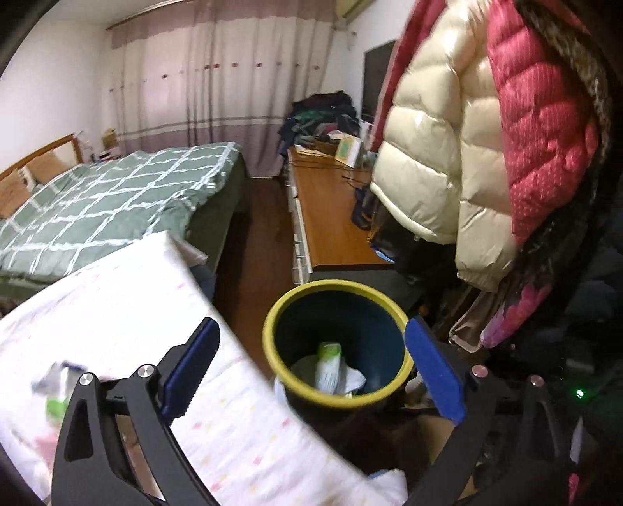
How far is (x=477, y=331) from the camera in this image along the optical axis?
0.360 meters

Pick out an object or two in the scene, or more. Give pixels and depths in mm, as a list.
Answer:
- green-labelled bottle [329,366]: 439 mm
- green checked bed [109,202]: 950 mm
- yellow-rimmed bin [272,350]: 313 mm

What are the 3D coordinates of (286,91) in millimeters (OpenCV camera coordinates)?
(-264, -1926, 2302)

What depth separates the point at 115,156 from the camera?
2228 mm

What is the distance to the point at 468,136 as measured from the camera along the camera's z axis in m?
0.274

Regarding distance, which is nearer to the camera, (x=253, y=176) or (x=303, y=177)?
(x=303, y=177)

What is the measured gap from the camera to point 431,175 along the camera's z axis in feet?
1.147

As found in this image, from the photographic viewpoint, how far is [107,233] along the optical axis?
27.98 inches

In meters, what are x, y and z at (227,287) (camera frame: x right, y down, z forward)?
(-0.506, 0.193, 1.414)

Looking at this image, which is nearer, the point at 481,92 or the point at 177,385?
the point at 177,385

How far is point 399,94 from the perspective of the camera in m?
0.423

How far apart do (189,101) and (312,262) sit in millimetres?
2793

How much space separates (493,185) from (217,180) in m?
1.307

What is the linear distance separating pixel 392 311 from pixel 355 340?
11.9 cm

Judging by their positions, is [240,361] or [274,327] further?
[274,327]

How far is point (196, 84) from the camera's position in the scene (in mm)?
2058

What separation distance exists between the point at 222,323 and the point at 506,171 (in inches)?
17.86

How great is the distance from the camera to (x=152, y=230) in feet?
2.348
